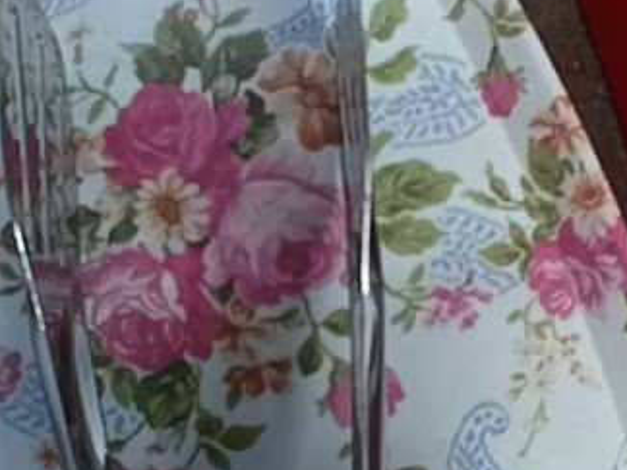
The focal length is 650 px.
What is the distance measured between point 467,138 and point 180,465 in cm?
9.6

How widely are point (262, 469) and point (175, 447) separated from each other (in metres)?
0.019

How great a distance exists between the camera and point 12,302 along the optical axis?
0.131m

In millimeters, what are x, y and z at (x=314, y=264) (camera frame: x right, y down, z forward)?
(0, 6, 137)

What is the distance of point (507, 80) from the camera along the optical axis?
144mm

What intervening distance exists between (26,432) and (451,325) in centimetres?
9.5

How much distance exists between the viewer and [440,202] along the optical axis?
142 mm

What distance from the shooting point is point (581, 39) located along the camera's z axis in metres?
0.158

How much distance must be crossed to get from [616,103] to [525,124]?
3.2 centimetres

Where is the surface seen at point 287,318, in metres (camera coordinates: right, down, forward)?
(-0.005, 0.017, 0.134)

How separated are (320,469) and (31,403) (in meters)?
0.063

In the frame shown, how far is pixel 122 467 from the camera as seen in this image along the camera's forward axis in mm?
126

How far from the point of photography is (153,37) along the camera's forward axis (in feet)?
0.475

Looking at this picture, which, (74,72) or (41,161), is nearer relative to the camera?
(41,161)

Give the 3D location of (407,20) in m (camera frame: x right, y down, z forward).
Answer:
(0.022, -0.052, 0.151)

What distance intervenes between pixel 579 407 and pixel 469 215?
0.165ft

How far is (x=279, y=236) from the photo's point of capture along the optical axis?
0.137 meters

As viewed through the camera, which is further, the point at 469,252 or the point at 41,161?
the point at 469,252

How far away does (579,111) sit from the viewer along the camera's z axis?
15.3cm

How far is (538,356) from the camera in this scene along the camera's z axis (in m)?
0.138
